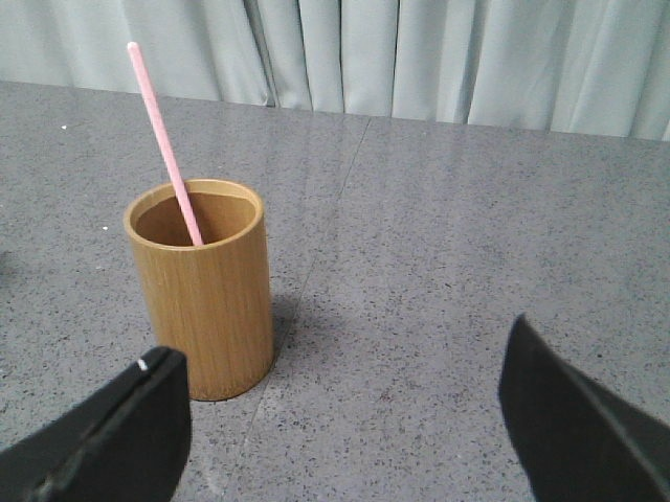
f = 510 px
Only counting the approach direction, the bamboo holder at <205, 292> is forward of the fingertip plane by 17 centimeters.
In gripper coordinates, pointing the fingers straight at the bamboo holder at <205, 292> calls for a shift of 8 centimeters to the left and 6 centimeters down.
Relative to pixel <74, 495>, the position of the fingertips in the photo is higher.
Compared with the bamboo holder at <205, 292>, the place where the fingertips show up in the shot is lower.
